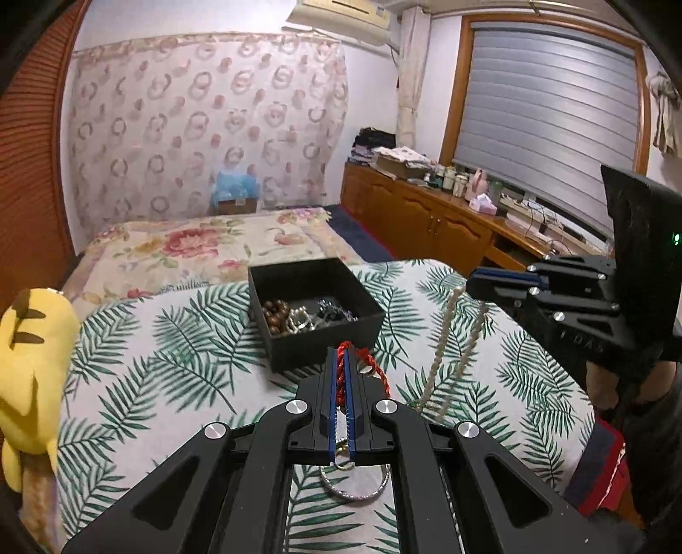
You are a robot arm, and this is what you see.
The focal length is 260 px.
distance camera to pixel x=419, y=131	189.4cm
pixel x=323, y=296 camera distance	37.8cm
distance from camera to pixel x=239, y=322	31.0cm
farther item, pixel x=291, y=360 vs pixel x=267, y=294	Pixel x=267, y=294
deeper object, pixel x=281, y=462 vs pixel x=145, y=171	Pixel x=145, y=171
straight-line distance pixel x=291, y=360 to pixel x=239, y=322	9.7cm
